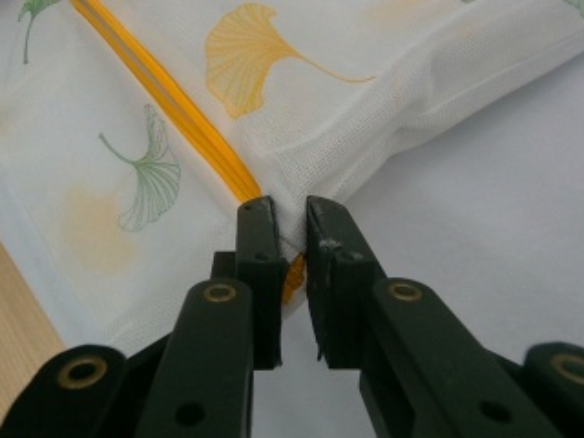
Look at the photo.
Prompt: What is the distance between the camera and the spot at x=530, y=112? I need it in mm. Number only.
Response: 161

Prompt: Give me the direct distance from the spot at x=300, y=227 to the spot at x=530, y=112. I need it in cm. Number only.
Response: 11.4

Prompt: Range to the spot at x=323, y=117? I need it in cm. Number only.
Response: 12.6

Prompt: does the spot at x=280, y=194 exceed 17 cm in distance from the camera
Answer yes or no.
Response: No

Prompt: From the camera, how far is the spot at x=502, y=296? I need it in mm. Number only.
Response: 138

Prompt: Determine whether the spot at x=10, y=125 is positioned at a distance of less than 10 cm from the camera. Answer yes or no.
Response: No

